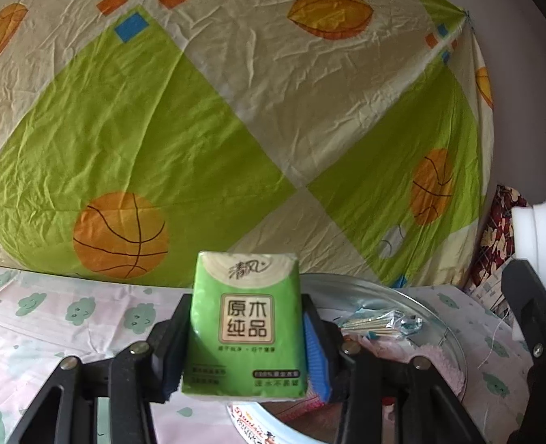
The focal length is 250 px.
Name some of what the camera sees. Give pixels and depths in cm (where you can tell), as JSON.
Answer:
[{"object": "green tissue pack", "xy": [247, 326], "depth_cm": 9.3}, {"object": "sponge", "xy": [544, 253]}]

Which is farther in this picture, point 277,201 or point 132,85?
point 277,201

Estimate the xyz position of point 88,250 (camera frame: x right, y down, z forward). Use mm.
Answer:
(-264, 38, 285)

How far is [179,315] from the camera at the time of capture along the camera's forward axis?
3.66 inches

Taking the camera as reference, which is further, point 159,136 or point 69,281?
point 69,281

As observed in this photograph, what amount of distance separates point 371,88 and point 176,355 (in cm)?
41.1

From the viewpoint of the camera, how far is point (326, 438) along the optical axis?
0.480ft

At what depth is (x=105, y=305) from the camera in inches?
11.05

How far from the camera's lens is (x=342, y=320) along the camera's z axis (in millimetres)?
325

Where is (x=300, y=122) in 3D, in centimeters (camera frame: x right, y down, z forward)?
(4.0, -13.4, 31.5)

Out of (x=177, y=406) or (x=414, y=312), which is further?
(x=414, y=312)

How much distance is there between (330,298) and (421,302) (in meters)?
0.238

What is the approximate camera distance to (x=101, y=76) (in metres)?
0.217

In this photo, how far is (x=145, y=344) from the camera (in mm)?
71

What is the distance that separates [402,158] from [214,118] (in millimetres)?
332

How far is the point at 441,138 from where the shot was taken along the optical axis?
1.323ft

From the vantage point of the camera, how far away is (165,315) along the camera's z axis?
0.296 m

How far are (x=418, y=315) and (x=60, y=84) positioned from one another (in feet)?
1.906
